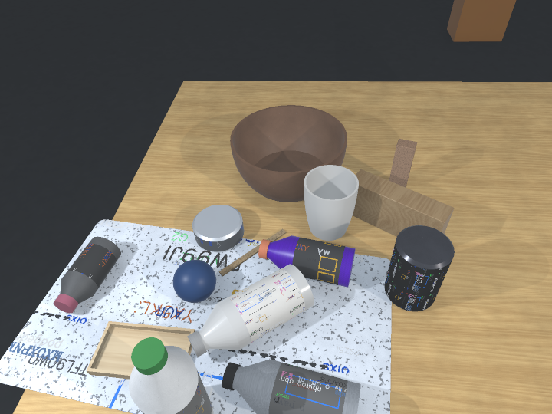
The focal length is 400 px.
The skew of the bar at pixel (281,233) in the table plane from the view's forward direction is 52 degrees.
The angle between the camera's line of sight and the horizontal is 45 degrees.
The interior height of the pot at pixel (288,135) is 9.1 centimeters.
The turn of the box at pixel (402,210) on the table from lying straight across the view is 38 degrees.
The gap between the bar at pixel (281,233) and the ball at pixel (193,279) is 2.2 centimeters.
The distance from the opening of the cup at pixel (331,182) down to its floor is 10.1 centimeters.
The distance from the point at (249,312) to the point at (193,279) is 10.0 centimeters.
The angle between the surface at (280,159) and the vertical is 90 degrees.
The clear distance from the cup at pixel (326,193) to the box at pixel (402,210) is 0.6 centimeters.
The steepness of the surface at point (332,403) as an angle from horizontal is 15 degrees.
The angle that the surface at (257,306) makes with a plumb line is 67 degrees.
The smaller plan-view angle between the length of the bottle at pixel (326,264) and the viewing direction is 71 degrees.
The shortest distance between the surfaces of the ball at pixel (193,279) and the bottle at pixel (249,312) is 2.9 centimeters.
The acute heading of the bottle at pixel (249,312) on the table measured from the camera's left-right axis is 32 degrees.
